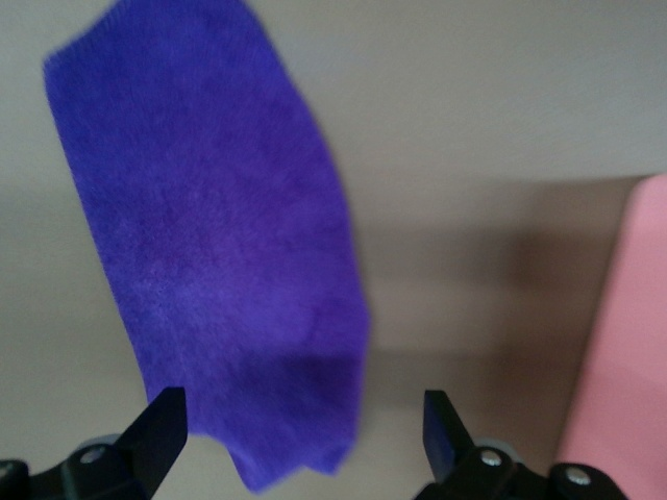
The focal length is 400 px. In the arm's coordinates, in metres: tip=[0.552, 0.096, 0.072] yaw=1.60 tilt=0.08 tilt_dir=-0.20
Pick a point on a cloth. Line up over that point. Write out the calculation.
Cloth: at (206, 182)
Spot straight below the gripper: (316, 342)
Gap right in the picture ≈ -0.057 m
Gap up in the picture ≈ 0.086 m
Picture right, in the arm's axes = (cos(yaw), sin(yaw)) = (cos(1.60), sin(1.60)) = (-0.029, 1.000)
Picture up, in the arm's axes = (-sin(yaw), cos(yaw)) = (-1.000, -0.029)
Move = gap right × picture right + gap up × picture up = -0.057 × (-0.029, 1.000) + 0.086 × (-1.000, -0.029) = (-0.084, -0.059) m
Target = tip + move = (0.552, 0.096) + (-0.084, -0.059) = (0.468, 0.037) m
Length of the move = √((-0.084)² + (-0.059)²) = 0.103 m
Lined up already (within 0.02 m)? 0.103 ≥ 0.02, so no
